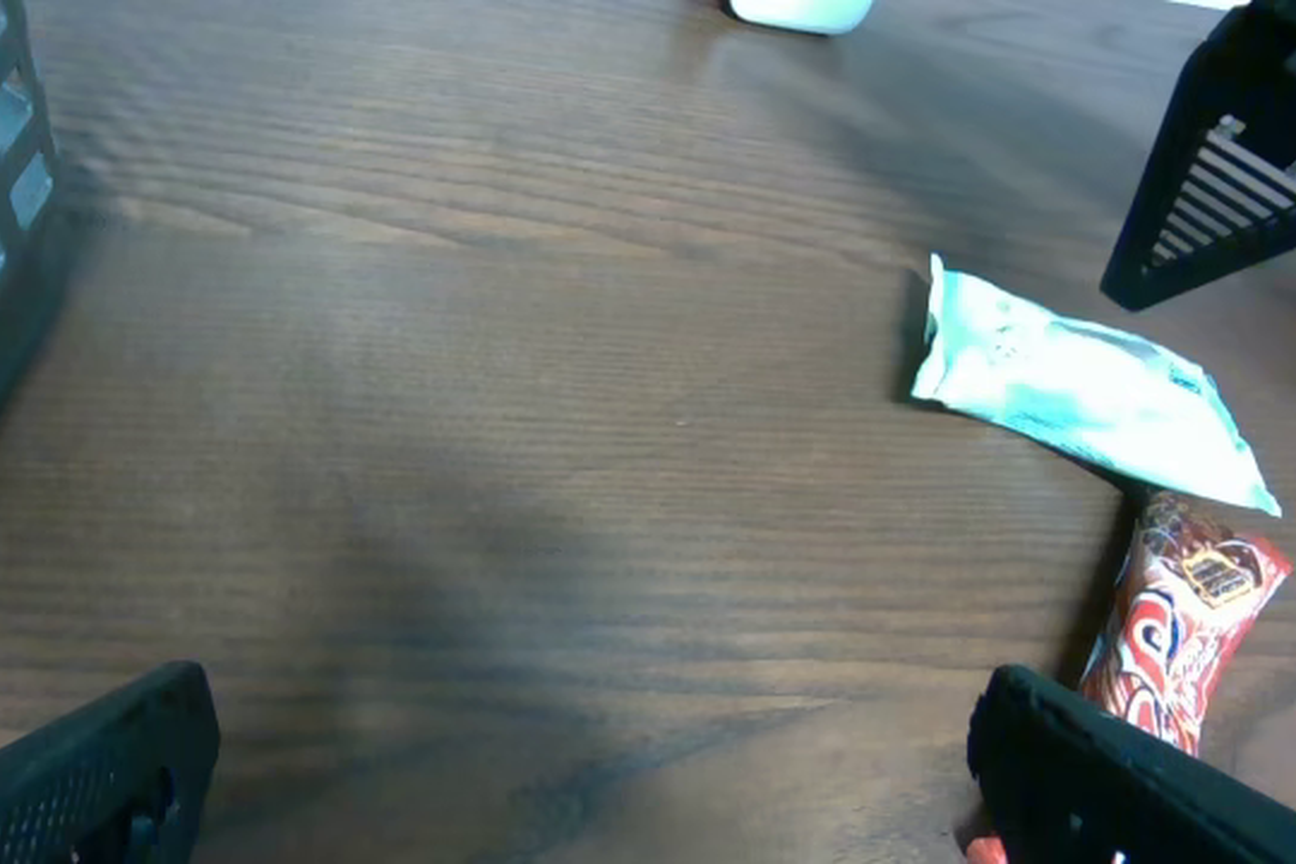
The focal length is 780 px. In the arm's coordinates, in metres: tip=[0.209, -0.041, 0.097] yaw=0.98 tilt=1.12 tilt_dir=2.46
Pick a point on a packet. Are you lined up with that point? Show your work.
Packet: pixel (1054, 375)
Where the gripper would land if it went straight down: (489, 858)
Gap right in the image ≈ 0.201 m
Gap up in the image ≈ 0.170 m
Image right, in the arm's axes = (cos(yaw), sin(yaw)) = (cos(0.98), sin(0.98)) = (0.557, 0.830)
Image up, in the arm's axes = (-sin(yaw), cos(yaw)) = (-0.830, 0.557)
Move = gap right × image right + gap up × image up = 0.201 × (0.557, 0.830) + 0.170 × (-0.830, 0.557) = (-0.029, 0.262) m
Goal = tip + move = (0.209, -0.041) + (-0.029, 0.262) = (0.180, 0.221) m
Length of the move = √((-0.029)² + 0.262²) = 0.264 m
Lined up (within 0.02 m)? 0.264 ≥ 0.02, so no
